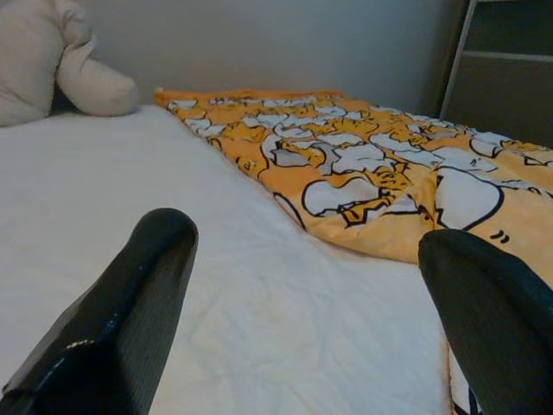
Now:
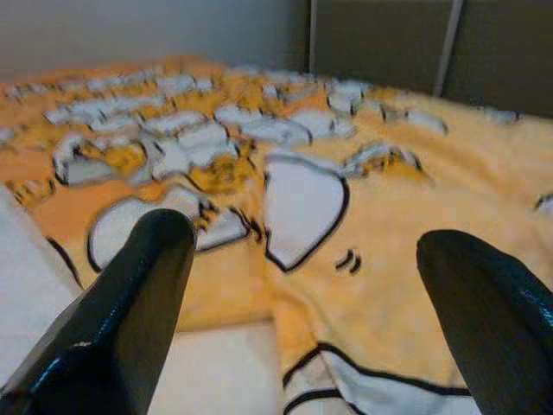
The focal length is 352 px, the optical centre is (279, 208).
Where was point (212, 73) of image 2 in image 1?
[361, 109]
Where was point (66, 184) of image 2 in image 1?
[277, 164]
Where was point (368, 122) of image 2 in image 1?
[509, 165]
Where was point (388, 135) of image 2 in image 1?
[525, 176]
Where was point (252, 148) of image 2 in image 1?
[405, 167]
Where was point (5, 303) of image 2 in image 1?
[258, 220]
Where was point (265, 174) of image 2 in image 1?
[438, 176]
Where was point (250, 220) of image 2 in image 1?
[418, 205]
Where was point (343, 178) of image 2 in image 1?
[499, 187]
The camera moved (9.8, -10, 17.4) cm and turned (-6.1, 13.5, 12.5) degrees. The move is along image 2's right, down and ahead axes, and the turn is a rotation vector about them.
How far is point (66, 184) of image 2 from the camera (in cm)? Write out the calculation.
Same point in image 1: (277, 164)
Lens distortion: small
With the camera's turn undone = (277, 164) rotated by (6.1, -13.5, -12.5) degrees = (178, 134)
Disparity in x = 178 - 66 = 112 px
Pixels from centre = 178 - 279 = -101 px
Depth = (focal length * move right - pixels from centre * move ahead) / disparity = (352 * 9.8 - (-101) * 17.4) / 112 = (3449.6 - (-1757.4)) / 112 = 5207 / 112 = 46.5 cm
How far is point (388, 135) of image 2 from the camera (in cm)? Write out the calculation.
Same point in image 1: (525, 176)
Lens distortion: small
With the camera's turn undone = (525, 176) rotated by (6.1, -13.5, -12.5) degrees = (407, 105)
Disparity in y = 105 - 135 = -30 px
Pixels from centre = 105 - 208 = -103 px
Depth = (focal length * move down - pixels from centre * move ahead) / disparity = (352 * (-10) - (-103) * 17.4) / (-30) = (-3520 - (-1792.2)) / (-30) = -1727.8 / (-30) = 57.6 cm
